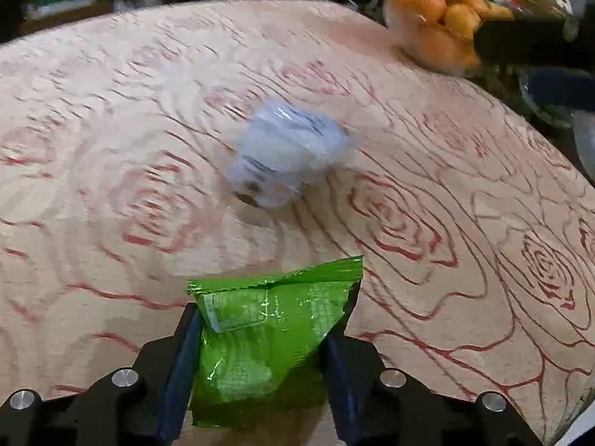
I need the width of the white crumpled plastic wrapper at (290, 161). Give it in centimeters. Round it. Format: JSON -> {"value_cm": 6}
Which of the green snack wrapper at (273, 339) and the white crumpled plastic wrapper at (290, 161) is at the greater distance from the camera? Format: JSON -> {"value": "white crumpled plastic wrapper"}
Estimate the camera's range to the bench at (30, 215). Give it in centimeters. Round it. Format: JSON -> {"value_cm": 18}
